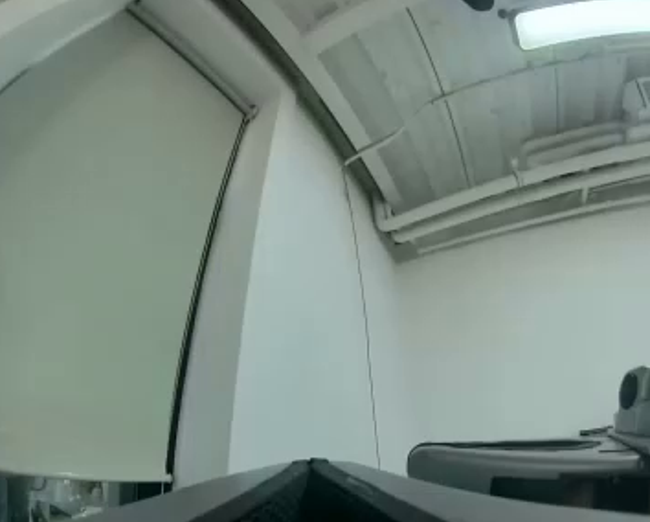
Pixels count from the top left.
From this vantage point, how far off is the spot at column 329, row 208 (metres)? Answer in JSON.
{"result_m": 1.28}
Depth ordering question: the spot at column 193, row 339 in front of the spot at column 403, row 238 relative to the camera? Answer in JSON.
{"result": true}
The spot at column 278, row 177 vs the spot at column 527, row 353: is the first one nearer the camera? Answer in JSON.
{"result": true}
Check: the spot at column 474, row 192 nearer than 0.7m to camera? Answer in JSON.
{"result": false}
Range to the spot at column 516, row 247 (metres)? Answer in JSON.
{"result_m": 1.79}
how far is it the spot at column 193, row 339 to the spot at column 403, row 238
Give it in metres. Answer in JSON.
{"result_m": 1.62}
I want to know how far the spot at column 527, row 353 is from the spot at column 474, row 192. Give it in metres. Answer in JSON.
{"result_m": 1.02}
